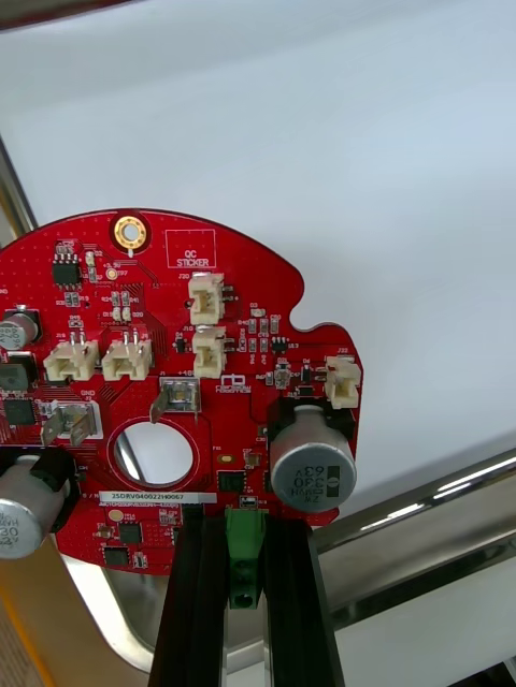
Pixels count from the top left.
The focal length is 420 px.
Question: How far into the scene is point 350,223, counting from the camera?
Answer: The depth of point 350,223 is 16.1cm.

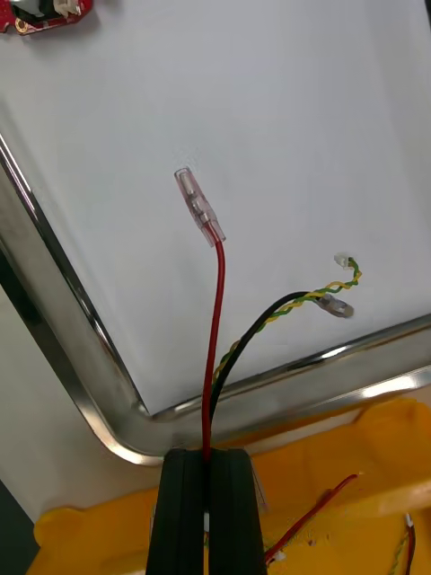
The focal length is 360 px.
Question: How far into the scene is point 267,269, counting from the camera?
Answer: The depth of point 267,269 is 19.7cm.

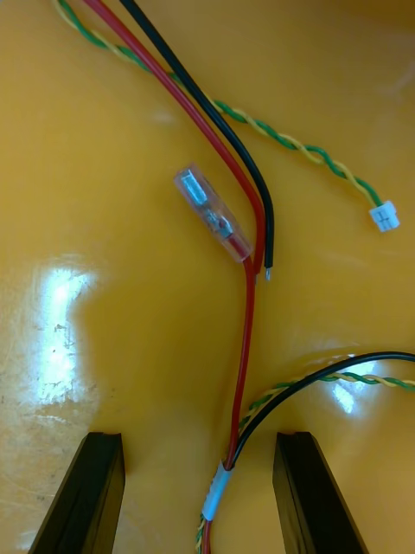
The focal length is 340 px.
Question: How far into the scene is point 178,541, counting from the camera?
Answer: The depth of point 178,541 is 11.6cm.

